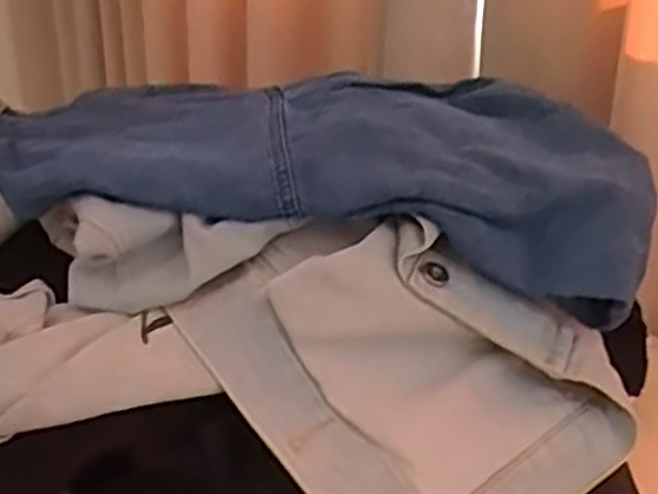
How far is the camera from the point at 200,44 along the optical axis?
3.534 feet

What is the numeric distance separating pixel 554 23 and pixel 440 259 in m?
0.386

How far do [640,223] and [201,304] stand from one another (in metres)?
0.259

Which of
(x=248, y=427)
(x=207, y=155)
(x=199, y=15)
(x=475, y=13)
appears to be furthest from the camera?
(x=199, y=15)

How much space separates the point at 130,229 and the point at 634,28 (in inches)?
17.63

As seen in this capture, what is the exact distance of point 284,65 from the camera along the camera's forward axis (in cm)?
104.6

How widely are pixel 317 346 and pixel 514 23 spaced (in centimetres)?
47.6

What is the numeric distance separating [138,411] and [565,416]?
24.3cm

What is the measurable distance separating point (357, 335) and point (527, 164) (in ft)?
0.518

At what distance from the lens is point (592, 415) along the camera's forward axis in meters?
0.493

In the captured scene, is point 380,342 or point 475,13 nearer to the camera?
point 380,342

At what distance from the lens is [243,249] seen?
50.3 centimetres

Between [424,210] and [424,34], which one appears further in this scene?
[424,34]

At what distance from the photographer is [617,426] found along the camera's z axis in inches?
19.18

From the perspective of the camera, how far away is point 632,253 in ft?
1.571

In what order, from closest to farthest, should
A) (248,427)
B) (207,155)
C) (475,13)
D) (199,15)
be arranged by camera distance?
1. (248,427)
2. (207,155)
3. (475,13)
4. (199,15)

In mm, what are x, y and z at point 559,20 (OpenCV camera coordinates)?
(214, -210, 778)

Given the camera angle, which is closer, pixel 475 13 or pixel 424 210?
pixel 424 210

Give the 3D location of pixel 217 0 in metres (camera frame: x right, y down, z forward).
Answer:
(-0.142, -0.314, 1.077)

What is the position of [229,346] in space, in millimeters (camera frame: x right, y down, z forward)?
(-57, 58, 488)

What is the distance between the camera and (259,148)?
1.757 feet

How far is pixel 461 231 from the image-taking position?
0.485 m

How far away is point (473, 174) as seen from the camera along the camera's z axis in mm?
513
